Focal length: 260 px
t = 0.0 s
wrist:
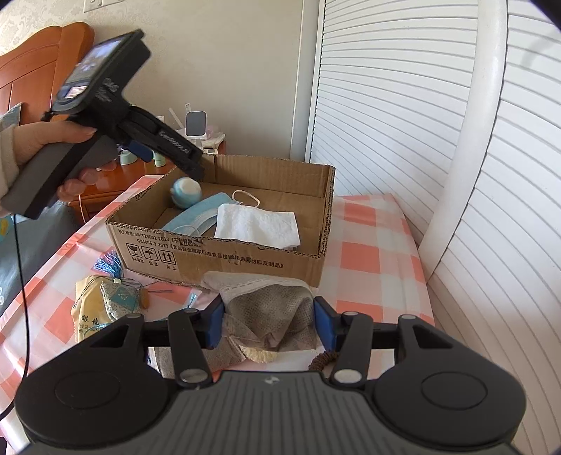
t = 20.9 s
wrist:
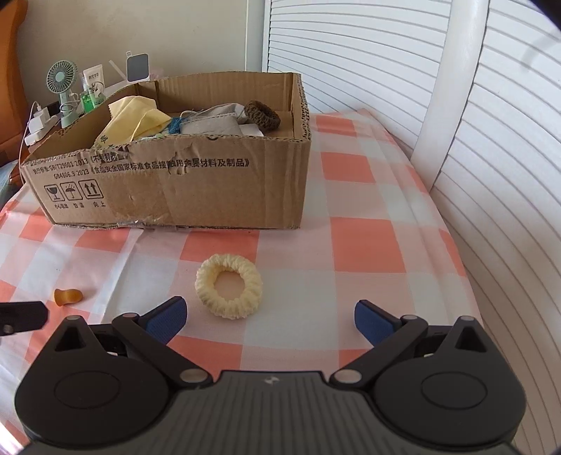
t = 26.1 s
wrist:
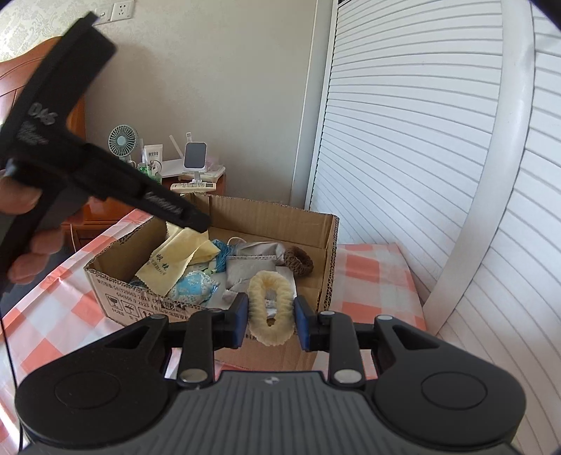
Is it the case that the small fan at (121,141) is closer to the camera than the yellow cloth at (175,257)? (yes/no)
no

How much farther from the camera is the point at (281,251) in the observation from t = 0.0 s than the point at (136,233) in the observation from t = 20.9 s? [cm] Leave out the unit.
3.6

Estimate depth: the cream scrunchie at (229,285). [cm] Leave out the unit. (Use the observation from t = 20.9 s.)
16.7

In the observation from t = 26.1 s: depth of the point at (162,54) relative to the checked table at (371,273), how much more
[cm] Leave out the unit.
30.1

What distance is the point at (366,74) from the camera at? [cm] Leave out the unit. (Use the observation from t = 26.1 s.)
54.2

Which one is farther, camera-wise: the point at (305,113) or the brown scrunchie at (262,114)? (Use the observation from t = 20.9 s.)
brown scrunchie at (262,114)

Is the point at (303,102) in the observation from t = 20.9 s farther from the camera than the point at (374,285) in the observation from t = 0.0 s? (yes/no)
no

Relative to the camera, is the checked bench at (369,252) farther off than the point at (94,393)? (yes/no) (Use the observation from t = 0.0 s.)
yes

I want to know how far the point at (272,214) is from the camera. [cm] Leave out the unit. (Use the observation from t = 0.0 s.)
37.9

